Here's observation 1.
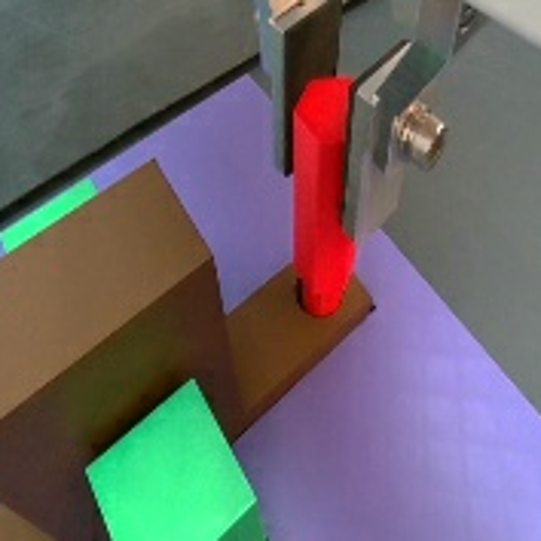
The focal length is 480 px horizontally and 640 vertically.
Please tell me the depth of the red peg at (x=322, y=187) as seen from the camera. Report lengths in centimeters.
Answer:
14.0 centimeters
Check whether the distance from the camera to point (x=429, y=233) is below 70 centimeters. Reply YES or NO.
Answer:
YES
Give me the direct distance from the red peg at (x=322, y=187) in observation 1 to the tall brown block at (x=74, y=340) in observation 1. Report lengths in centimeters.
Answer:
7.3 centimeters
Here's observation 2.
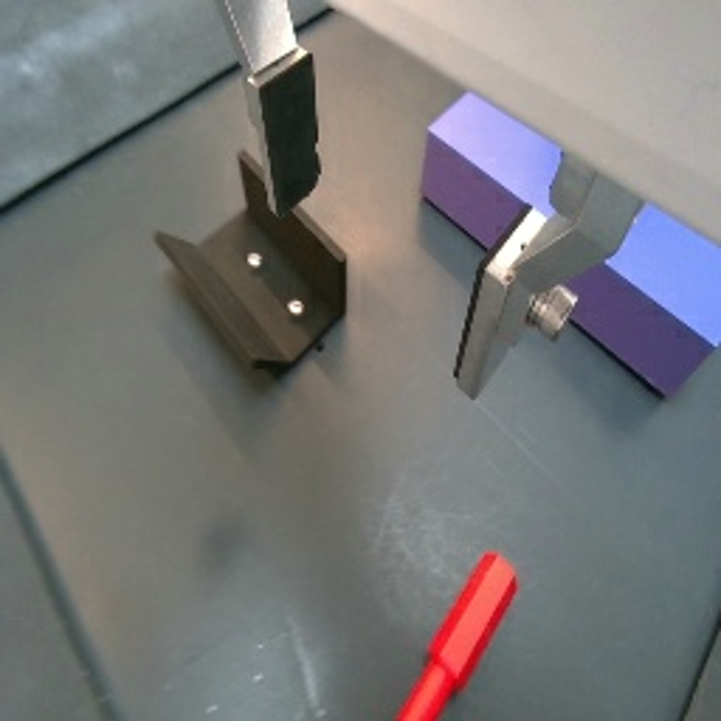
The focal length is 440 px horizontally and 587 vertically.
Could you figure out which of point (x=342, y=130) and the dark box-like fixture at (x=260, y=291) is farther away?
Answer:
Point (x=342, y=130)
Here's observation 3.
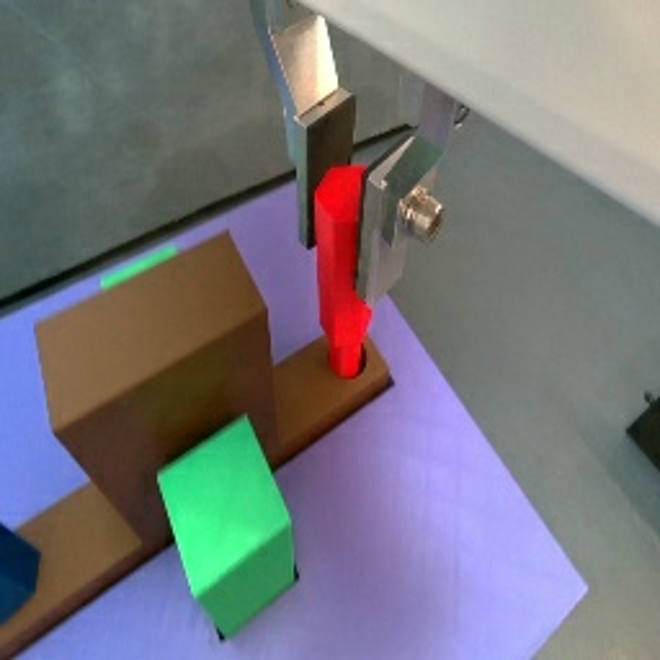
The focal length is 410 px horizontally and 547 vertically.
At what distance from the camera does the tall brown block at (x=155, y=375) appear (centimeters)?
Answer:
10.8 centimeters
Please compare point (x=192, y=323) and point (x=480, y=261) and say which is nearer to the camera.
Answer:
Point (x=192, y=323)
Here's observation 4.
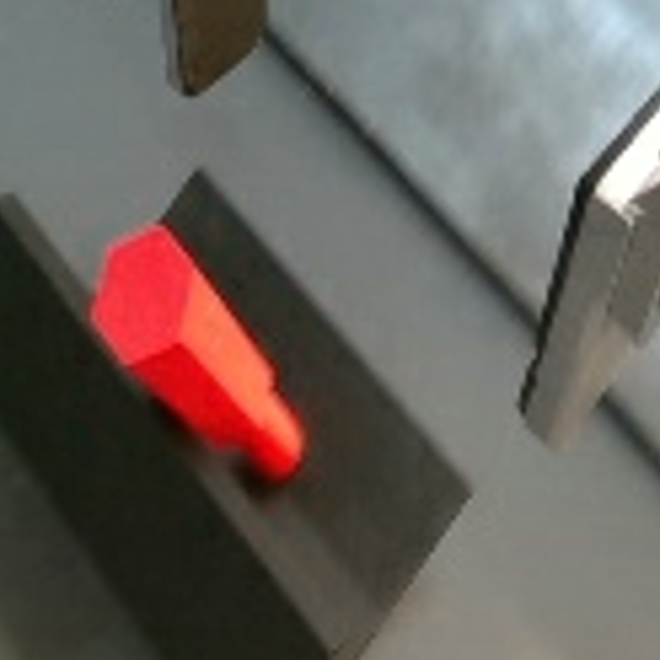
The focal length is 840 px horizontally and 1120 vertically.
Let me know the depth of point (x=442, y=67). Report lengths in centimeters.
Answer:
42.0 centimeters
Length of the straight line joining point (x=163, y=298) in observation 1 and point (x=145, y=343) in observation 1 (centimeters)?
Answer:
1.1 centimeters
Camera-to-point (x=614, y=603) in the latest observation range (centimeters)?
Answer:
30.7 centimeters
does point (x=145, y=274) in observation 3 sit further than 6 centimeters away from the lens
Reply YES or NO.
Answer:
YES
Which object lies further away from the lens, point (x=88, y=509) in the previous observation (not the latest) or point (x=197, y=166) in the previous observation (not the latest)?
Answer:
Point (x=197, y=166) in the previous observation (not the latest)
